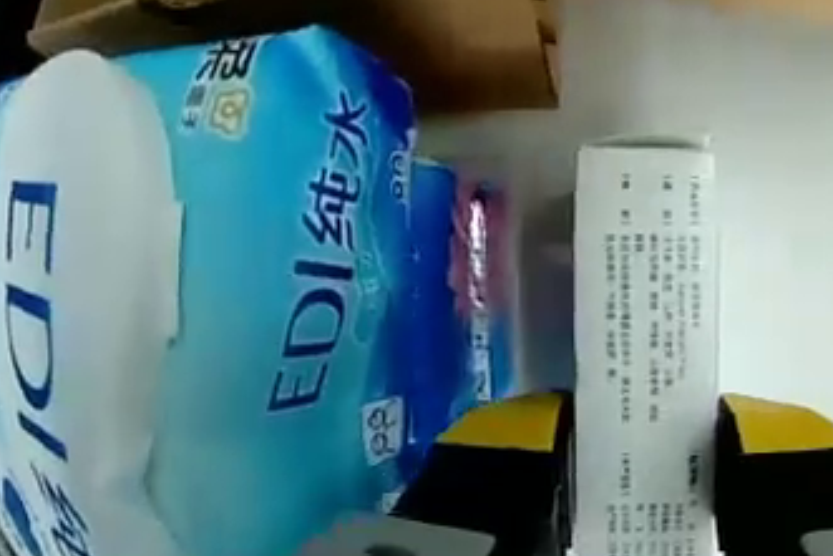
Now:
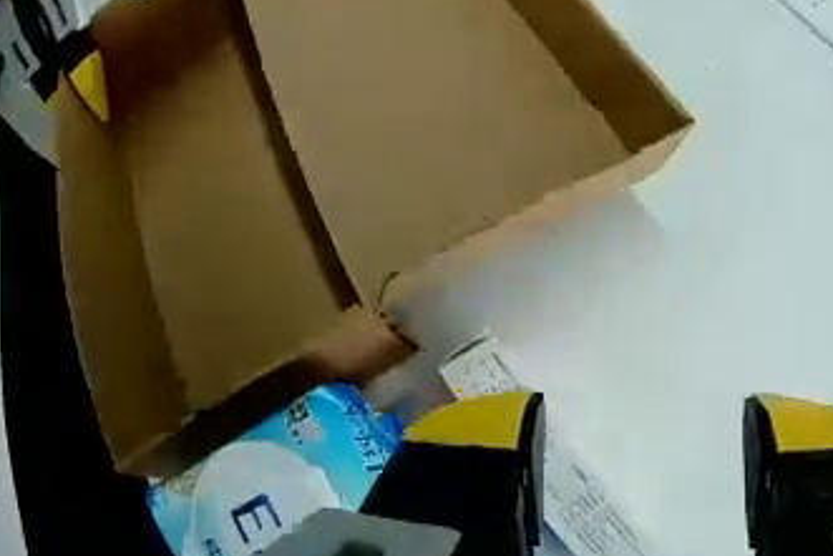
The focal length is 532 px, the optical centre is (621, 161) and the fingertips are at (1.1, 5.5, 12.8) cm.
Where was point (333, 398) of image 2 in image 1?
[330, 73]
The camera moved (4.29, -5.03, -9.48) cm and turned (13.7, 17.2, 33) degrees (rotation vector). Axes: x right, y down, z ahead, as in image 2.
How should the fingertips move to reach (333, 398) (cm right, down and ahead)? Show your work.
In image 1: (330, 73)
Lens distortion: too large to triangulate
Depth ≈ 14.2 cm
Right of the camera ≈ -9.4 cm
Down from the camera ≈ 7.7 cm
Offset = (right, down, depth) - fingertips = (-9.4, 7.7, 14.2) - (1.1, 5.5, 12.8) = (-10.5, 2.2, 1.4) cm
Between the fingers? no
